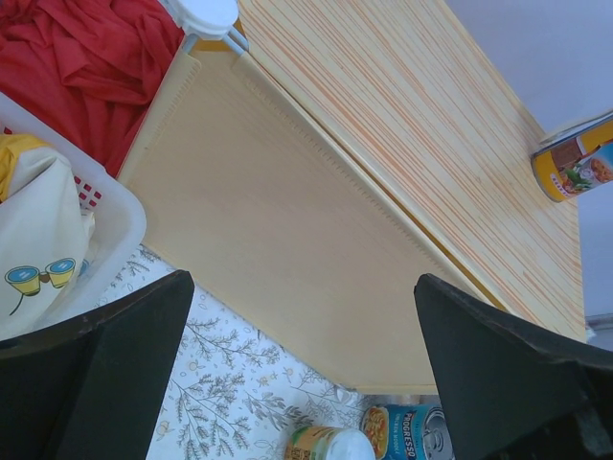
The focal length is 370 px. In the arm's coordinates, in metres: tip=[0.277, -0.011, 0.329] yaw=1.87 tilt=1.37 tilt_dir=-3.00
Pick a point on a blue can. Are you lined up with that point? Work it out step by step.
Blue can: pixel (400, 431)
Where the gripper would land, going straight down: (275, 292)
Offset right in the picture ≈ 0.344 m
Offset up in the picture ≈ -0.073 m
Picture right, in the arm's axes = (cos(yaw), sin(yaw)) = (cos(1.87), sin(1.87)) = (-0.295, 0.956)
Picture up, in the arm's axes = (-sin(yaw), cos(yaw)) = (-0.956, -0.295)
Move = offset right * picture right + offset up * picture up = 0.344 * (-0.295, 0.956) + (-0.073) * (-0.956, -0.295) = (-0.032, 0.350) m
Target = tip + move = (0.277, -0.011) + (-0.032, 0.350) = (0.245, 0.339) m
Length of the move = sqrt((-0.032)^2 + 0.350^2) = 0.351 m
Lined up (within 0.02 m)? 0.351 >= 0.02, so no
